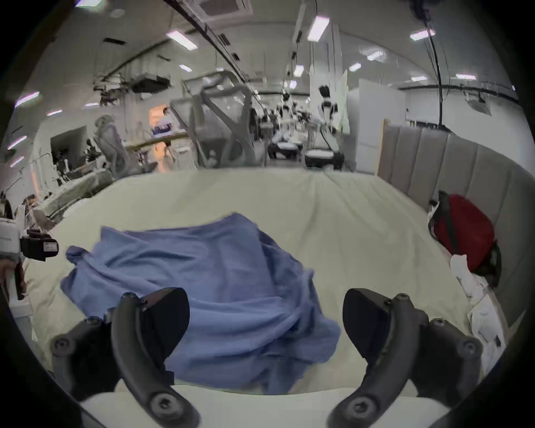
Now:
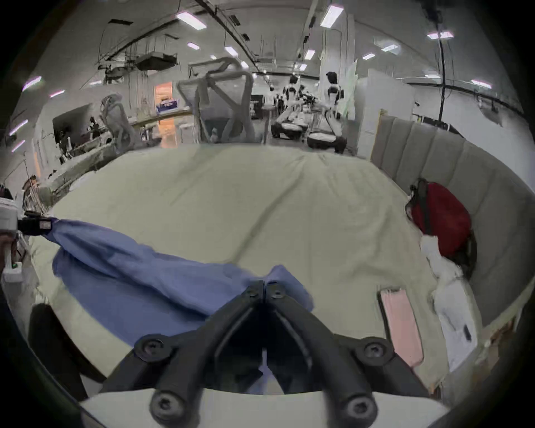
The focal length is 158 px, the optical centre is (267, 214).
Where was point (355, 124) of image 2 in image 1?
[351, 138]
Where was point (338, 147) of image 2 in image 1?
[336, 163]
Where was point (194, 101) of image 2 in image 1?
[190, 122]
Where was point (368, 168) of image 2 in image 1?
[379, 185]
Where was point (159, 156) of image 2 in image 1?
[153, 183]
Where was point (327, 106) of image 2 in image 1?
[322, 122]
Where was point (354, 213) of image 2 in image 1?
[385, 243]
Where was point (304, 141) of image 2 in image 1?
[302, 160]
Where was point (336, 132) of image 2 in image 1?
[333, 148]
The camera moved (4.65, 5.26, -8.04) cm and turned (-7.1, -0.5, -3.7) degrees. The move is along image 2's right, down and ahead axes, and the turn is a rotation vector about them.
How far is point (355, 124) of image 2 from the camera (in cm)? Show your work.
Same point in image 1: (351, 138)
Lens distortion: too large to triangulate
Depth by eye: about 246.3 cm
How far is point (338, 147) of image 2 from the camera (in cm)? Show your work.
Same point in image 1: (336, 163)
Lens distortion: too large to triangulate
Depth by eye: about 243.1 cm
